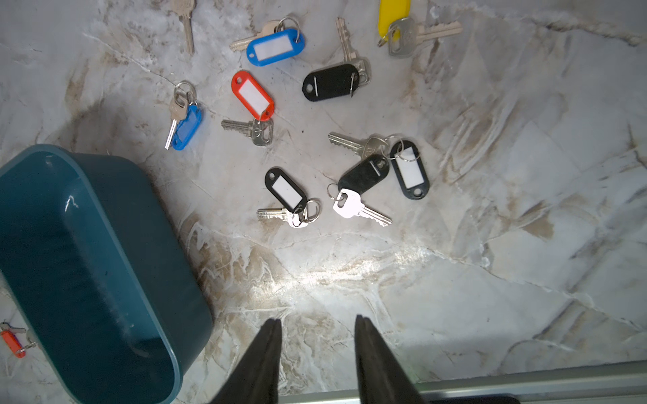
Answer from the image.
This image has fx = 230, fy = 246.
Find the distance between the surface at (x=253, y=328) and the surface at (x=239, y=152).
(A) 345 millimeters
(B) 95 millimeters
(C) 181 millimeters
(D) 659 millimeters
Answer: C
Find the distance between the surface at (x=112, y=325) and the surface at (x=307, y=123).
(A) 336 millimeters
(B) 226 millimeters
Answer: A
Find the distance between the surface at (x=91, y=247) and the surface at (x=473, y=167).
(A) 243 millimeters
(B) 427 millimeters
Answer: B
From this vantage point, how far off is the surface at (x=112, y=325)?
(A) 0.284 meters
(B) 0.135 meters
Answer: A
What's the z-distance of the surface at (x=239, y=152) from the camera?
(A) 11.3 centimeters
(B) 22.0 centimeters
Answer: B
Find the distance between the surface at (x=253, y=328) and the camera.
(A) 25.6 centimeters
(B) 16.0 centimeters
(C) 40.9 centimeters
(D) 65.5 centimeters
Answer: A
